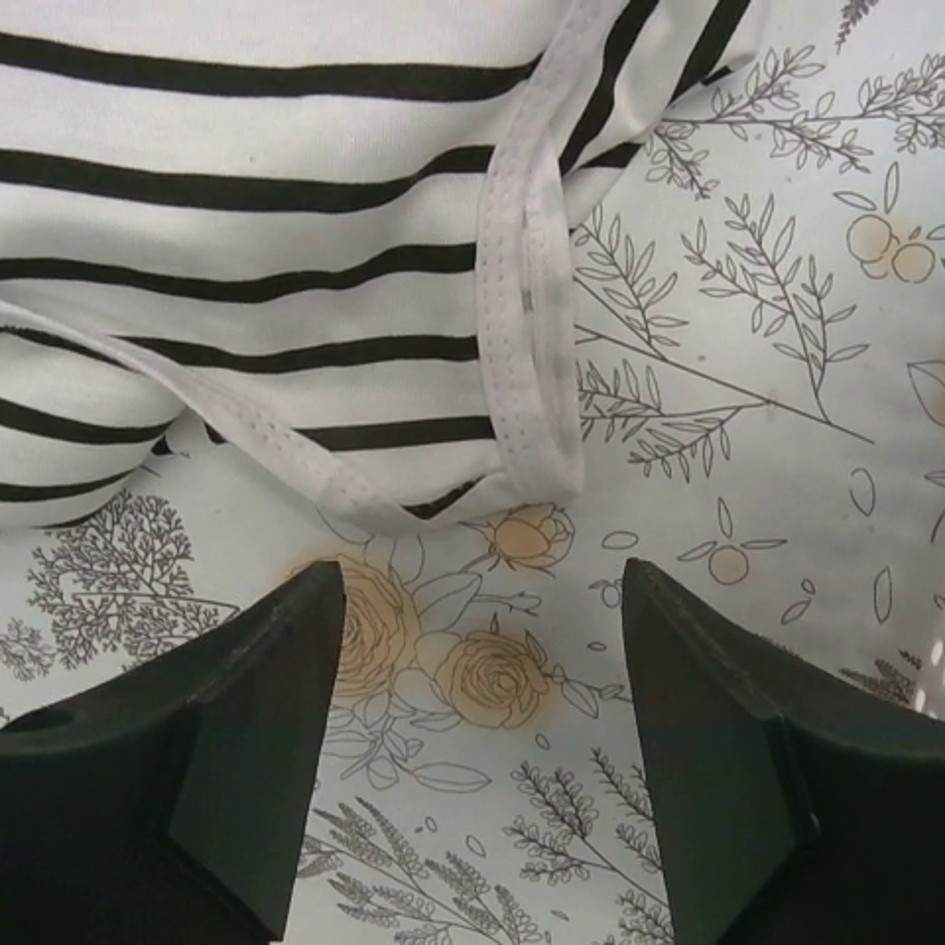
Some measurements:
[INFO] forward distance from the gripper tips along the tool axis to the striped fabric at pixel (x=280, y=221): 38 mm
[INFO] the striped fabric sideways distance from gripper: left 35 mm
